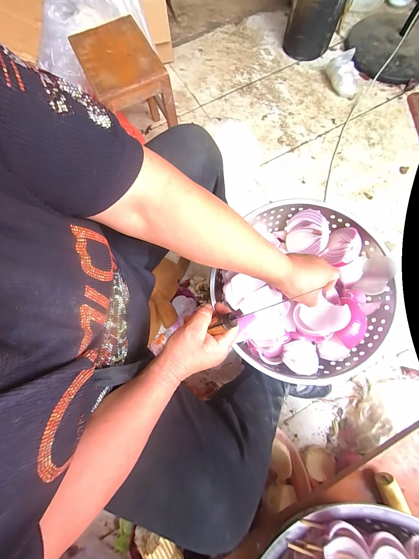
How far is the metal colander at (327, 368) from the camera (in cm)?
40.8
